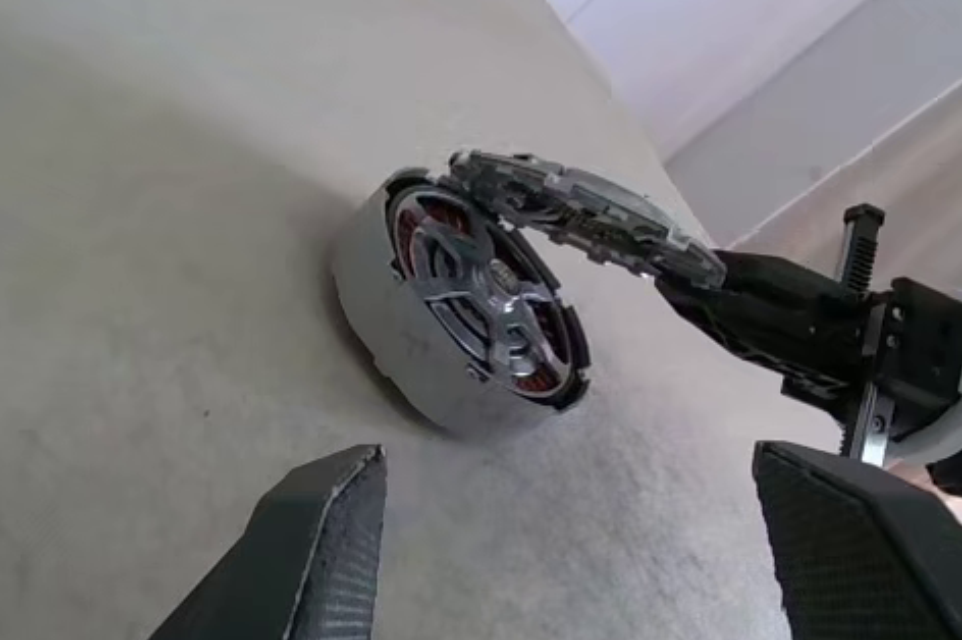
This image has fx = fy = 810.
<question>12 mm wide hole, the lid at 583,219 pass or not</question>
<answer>No</answer>
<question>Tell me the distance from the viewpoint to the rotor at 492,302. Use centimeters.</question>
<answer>I'd estimate 24.4 cm.</answer>
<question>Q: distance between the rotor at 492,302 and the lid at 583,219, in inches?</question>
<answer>It's about 1.7 in.</answer>
